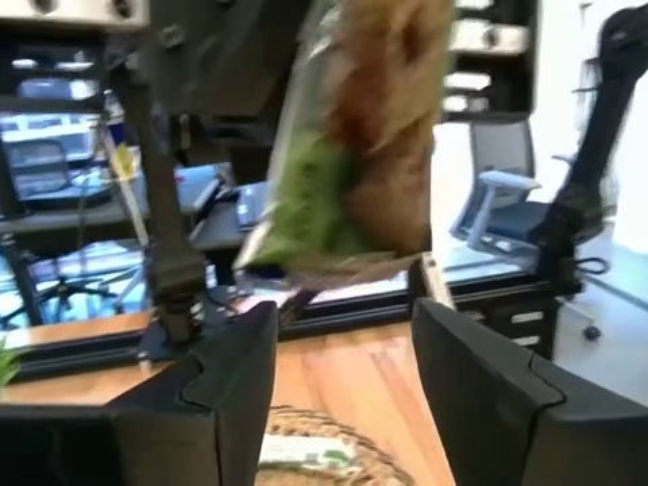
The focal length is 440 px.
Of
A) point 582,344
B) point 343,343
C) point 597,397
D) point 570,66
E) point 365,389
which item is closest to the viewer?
point 597,397

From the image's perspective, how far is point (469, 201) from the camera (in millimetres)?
2138

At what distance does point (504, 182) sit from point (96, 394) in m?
1.866

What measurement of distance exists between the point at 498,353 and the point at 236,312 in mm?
641

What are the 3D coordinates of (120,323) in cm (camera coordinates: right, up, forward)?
(-34.8, -13.7, 72.9)

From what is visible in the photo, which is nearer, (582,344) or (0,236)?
(0,236)

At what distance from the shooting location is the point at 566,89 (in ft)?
10.193

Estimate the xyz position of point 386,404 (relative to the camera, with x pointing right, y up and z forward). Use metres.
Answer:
(0.074, -0.193, 0.522)

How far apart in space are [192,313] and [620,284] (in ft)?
8.511

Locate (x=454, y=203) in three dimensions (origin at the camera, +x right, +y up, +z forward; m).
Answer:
(0.645, 0.198, 2.205)

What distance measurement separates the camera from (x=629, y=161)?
111.44 inches

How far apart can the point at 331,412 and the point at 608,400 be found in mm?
486

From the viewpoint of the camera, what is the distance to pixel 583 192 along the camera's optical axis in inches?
27.41

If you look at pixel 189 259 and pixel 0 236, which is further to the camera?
pixel 0 236

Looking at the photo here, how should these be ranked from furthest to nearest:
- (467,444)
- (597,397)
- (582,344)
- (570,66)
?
1. (570,66)
2. (582,344)
3. (467,444)
4. (597,397)

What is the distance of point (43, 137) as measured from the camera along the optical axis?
2700 mm

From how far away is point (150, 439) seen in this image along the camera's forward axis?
3.7cm

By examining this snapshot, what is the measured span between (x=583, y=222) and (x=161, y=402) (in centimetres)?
75.6

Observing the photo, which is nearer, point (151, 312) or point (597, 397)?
point (597, 397)

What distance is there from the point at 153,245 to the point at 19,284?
198.5 cm

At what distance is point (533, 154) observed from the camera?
2.187m

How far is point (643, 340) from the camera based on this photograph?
1.930 meters

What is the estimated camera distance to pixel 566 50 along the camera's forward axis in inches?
120.02
